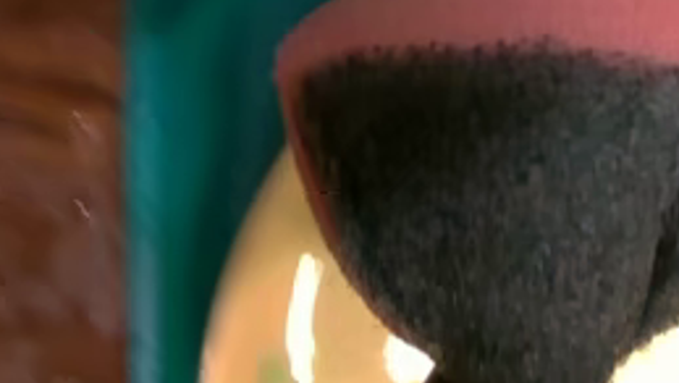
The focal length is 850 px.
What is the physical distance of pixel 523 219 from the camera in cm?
6.8

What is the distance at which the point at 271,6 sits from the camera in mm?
138

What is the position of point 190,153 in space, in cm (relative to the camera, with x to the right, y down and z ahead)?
(-2.4, -0.7, 14.9)

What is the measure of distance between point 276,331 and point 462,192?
0.095 m

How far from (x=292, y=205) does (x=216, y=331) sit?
0.027 metres

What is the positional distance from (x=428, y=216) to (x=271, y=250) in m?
0.086

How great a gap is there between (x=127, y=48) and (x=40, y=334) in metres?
0.055

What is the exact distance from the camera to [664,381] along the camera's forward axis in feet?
0.547

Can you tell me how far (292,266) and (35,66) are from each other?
0.052 m

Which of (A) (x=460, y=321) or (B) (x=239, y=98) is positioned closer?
(A) (x=460, y=321)

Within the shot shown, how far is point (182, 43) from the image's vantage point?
0.141 metres

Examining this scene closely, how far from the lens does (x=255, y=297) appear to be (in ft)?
0.513

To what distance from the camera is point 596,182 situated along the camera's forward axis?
6.7cm

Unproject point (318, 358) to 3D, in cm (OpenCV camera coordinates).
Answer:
(-0.3, 2.9, 16.1)

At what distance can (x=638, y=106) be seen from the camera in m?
0.066

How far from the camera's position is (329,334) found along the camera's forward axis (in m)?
0.159

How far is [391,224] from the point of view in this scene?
0.072 metres

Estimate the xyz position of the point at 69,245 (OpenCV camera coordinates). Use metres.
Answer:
(-0.044, 0.008, 0.157)

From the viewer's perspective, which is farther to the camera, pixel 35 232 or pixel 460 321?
pixel 35 232
